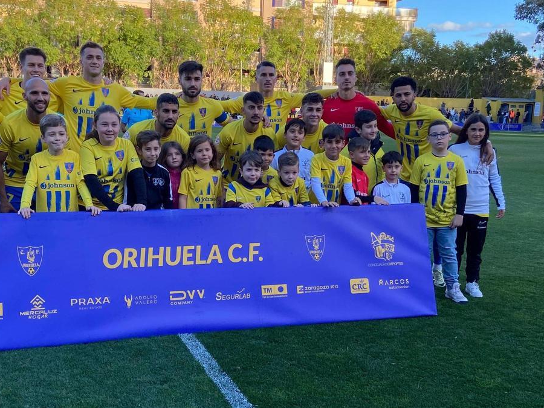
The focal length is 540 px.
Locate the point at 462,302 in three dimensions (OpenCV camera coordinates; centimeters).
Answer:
(181, 94, 525)

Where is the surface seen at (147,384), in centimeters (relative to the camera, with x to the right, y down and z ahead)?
(-81, 117, 345)

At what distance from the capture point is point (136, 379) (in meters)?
3.49

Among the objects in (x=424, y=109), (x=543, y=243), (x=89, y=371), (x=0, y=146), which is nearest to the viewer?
(x=89, y=371)

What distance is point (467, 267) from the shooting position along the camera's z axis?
5.58m

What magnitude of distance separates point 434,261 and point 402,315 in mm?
1465

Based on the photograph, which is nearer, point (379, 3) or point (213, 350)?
point (213, 350)

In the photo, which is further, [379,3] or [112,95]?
[379,3]

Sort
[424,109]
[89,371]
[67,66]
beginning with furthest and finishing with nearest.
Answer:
[67,66], [424,109], [89,371]

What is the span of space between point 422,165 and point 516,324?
162cm

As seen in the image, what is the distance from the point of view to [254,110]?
17.9 ft

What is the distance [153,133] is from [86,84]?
4.33 feet

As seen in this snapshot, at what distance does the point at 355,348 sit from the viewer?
13.5 feet

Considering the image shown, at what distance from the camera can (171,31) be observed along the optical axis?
55114mm

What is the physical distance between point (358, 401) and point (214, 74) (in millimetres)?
58600

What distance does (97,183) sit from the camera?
4375 mm

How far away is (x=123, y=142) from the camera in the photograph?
465cm

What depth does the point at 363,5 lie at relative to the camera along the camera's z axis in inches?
3067

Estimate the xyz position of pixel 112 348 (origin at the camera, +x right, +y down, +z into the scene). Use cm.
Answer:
(-117, 106, 390)

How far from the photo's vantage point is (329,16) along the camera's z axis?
5941cm

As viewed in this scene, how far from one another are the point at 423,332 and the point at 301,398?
1.54 m

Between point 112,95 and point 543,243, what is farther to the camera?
point 543,243

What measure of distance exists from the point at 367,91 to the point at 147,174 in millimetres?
65429
